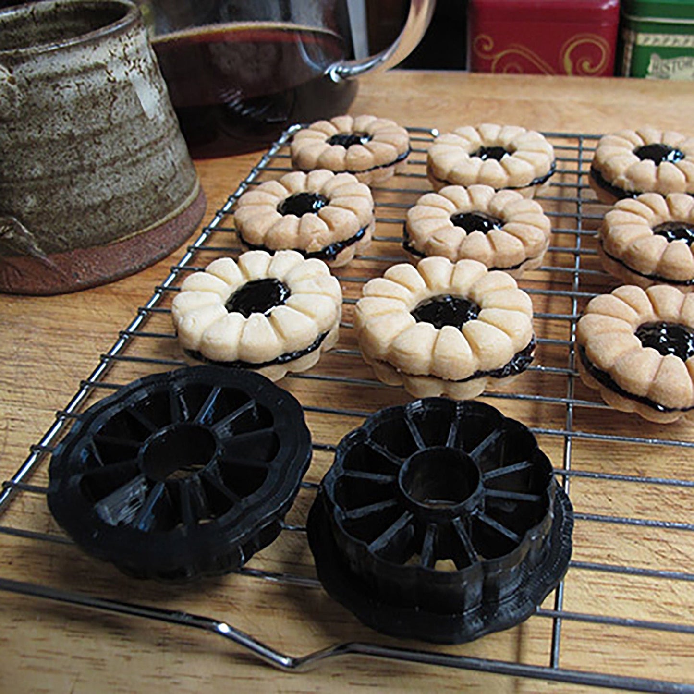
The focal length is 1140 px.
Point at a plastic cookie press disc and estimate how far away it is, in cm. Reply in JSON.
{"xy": [441, 522], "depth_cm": 26.7}
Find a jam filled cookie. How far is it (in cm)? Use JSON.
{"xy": [444, 327], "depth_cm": 32.1}
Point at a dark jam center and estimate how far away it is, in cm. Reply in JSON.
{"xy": [445, 311], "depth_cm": 33.1}
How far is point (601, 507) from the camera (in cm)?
29.7
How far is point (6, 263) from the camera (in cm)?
37.0
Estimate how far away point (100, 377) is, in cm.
34.2
